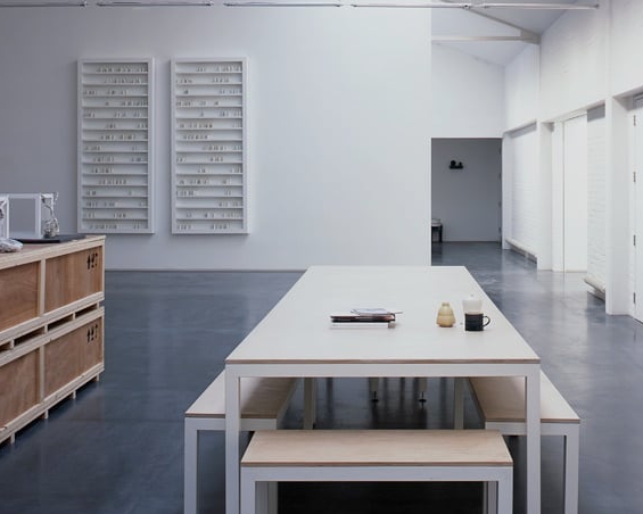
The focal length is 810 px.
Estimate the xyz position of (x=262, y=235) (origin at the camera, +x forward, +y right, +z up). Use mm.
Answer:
(10855, -788, 290)

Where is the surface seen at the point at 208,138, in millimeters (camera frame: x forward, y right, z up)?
(10677, -1492, 1579)

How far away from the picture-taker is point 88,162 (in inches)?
425

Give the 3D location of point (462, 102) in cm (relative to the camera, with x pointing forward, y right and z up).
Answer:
(1466, 258, 282)

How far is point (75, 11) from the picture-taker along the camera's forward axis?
10634 millimetres

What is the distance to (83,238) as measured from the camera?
510 centimetres

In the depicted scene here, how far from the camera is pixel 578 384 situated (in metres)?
5.29

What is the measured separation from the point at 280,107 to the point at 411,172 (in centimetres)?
194

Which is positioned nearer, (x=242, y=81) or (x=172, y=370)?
(x=172, y=370)

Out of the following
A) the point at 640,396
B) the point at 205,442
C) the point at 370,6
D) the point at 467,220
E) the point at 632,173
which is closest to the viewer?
the point at 205,442

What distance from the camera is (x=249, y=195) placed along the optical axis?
10.8 m

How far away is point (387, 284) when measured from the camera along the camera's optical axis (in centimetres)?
447

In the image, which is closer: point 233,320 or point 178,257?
point 233,320

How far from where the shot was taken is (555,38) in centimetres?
1043

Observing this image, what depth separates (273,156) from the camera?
1075 cm

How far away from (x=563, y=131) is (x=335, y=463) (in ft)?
32.1

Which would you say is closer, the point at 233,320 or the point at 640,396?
the point at 640,396

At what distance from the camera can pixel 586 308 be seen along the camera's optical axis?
27.1ft

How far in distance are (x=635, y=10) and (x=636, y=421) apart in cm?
398

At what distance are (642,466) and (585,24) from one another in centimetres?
625

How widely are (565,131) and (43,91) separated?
722cm

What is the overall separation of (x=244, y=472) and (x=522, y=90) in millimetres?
11220

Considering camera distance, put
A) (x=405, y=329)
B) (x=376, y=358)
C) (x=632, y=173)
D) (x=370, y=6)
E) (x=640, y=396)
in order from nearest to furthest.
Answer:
(x=376, y=358)
(x=405, y=329)
(x=640, y=396)
(x=632, y=173)
(x=370, y=6)
